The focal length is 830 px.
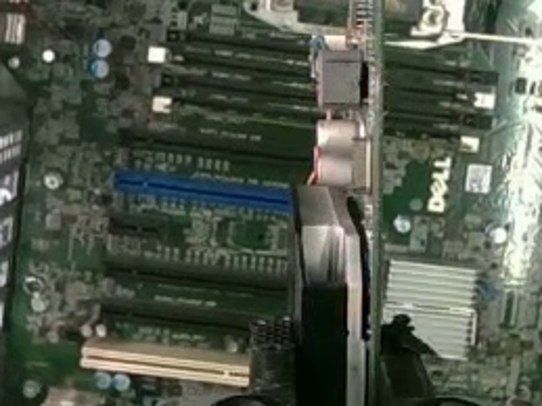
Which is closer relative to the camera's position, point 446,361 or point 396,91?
point 396,91

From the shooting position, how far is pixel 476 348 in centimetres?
40.2

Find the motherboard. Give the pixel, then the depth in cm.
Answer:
[114,3], 37.3 cm

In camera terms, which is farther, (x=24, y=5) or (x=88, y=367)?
(x=88, y=367)

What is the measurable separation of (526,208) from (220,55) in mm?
162

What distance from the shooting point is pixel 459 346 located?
15.73 inches

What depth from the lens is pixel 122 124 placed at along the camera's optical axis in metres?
0.384

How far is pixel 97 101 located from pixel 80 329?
0.108 meters

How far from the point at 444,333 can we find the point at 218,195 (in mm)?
125

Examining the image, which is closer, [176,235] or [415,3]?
[415,3]

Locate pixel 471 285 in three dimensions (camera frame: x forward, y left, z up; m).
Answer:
(0.395, -0.095, -0.038)

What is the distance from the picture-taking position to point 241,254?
0.396m

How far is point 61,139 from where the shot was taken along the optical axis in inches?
15.22

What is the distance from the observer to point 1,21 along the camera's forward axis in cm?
35.7

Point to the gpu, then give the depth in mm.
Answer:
[337,275], 138 mm

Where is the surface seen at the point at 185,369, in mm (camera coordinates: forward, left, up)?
(396, 39, -76)

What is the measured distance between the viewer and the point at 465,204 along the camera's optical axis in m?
0.391

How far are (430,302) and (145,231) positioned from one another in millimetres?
138

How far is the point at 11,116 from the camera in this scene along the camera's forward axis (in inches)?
14.14
